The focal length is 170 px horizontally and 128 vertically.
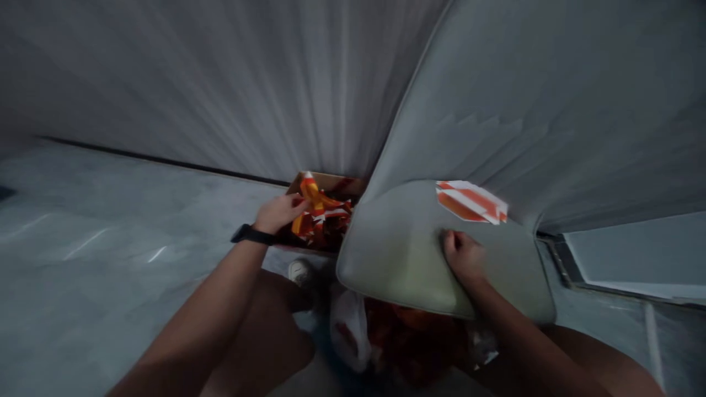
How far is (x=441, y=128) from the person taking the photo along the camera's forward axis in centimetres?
34.9

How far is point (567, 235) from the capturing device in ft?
2.91

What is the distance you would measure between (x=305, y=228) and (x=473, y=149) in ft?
2.00

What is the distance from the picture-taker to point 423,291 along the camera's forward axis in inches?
13.67

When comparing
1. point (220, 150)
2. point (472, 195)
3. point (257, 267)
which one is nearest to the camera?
point (257, 267)

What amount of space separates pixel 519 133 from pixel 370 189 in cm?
34.2

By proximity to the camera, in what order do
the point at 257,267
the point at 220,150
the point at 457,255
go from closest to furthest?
the point at 257,267
the point at 457,255
the point at 220,150

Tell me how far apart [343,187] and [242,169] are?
0.62 metres

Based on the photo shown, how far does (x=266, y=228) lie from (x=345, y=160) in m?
0.47

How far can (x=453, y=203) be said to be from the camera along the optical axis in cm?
46.6

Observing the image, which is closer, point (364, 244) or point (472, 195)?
point (364, 244)

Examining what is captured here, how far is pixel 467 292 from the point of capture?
0.34 meters

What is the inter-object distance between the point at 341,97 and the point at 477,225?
559 millimetres

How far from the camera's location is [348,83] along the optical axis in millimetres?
404

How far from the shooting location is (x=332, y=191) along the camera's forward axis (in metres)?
0.83

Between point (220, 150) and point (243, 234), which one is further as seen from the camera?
point (220, 150)

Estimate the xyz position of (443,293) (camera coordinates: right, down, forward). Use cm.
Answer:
(18.6, 25.3, 34.7)

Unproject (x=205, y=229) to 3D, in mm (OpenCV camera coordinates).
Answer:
(-713, 199, 846)

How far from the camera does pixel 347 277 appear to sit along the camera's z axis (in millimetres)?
364

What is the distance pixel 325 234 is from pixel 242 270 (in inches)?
17.13

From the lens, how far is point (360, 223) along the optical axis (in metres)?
0.43

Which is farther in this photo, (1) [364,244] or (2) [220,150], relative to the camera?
(2) [220,150]

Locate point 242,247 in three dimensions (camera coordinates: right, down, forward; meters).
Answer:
(-0.182, 0.108, 0.289)
